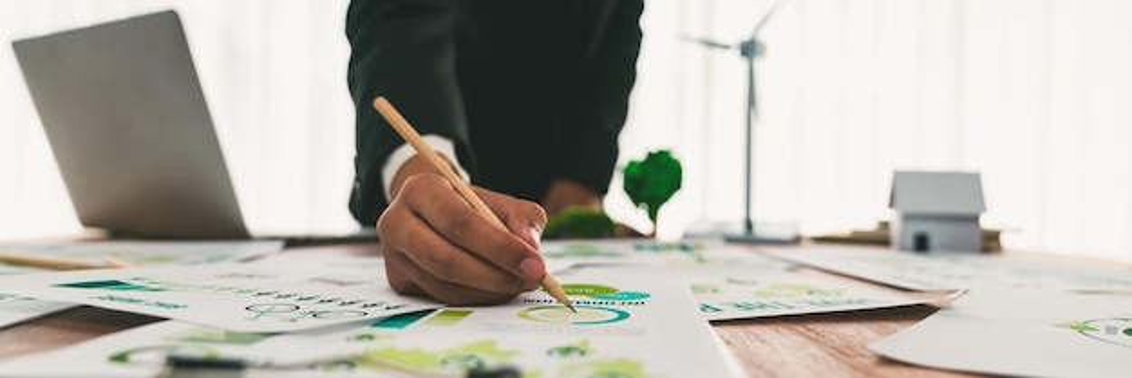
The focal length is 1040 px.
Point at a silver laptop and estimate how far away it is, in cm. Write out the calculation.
Pixel: (136, 131)
Opposite edges: (56, 33), (219, 236)
Size in the image = √((219 − 56)² + (236 − 33)²) = 260 px
Actual size ≈ 26.1 cm
Depth = focal length × actual size ÷ size in the image = 1040 × 26.1 ÷ 260 = 104.4 cm
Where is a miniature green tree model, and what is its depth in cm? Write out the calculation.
Pixel: (653, 181)
Opposite edges: (653, 234), (664, 151)
Size in the image = √((664 − 653)² + (234 − 151)²) = 84 px
Actual size ≈ 10.3 cm
Depth = focal length × actual size ÷ size in the image = 1040 × 10.3 ÷ 84 = 127.5 cm
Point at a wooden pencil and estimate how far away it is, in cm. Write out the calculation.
Pixel: (454, 181)
Opposite edges: (377, 98), (575, 311)
Size in the image = √((575 − 377)² + (311 − 98)²) = 291 px
Actual size ≈ 17.4 cm
Depth = focal length × actual size ÷ size in the image = 1040 × 17.4 ÷ 291 = 62.2 cm
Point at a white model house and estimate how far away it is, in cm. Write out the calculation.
Pixel: (935, 212)
Opposite edges: (890, 205), (981, 214)
Size in the image = √((981 − 890)² + (214 − 205)²) = 91 px
Actual size ≈ 9.6 cm
Depth = focal length × actual size ÷ size in the image = 1040 × 9.6 ÷ 91 = 109.7 cm
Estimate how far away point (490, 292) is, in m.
0.581
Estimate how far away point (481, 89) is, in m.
1.336
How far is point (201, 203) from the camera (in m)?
1.064
